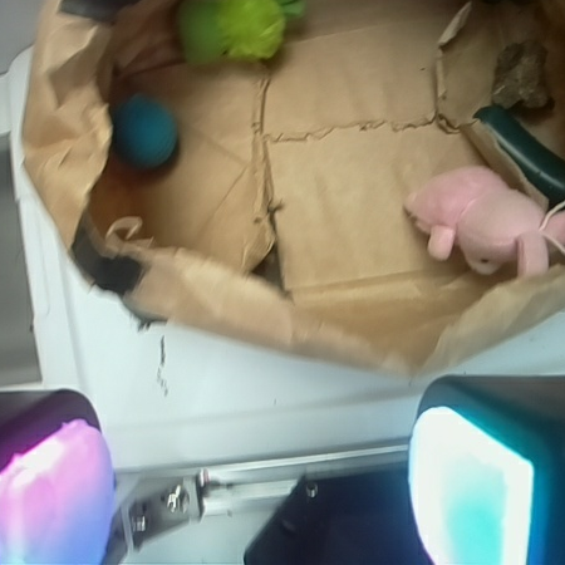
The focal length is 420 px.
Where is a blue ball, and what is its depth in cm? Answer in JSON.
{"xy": [146, 132], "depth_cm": 23.2}
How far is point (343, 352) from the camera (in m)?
0.121
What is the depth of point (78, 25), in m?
0.156
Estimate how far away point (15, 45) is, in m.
0.278
